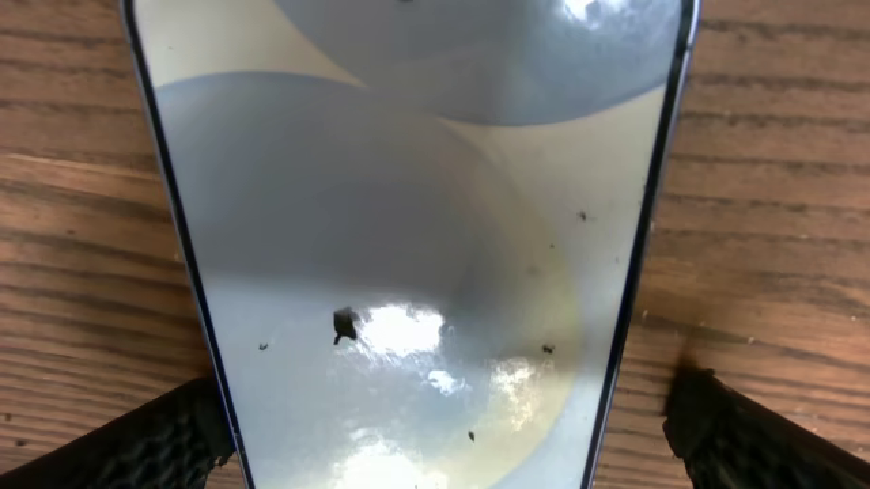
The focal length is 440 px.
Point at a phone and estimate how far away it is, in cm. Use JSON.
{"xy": [412, 143], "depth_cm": 6.6}
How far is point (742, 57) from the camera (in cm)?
6.6
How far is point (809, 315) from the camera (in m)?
0.086
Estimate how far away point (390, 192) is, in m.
0.069
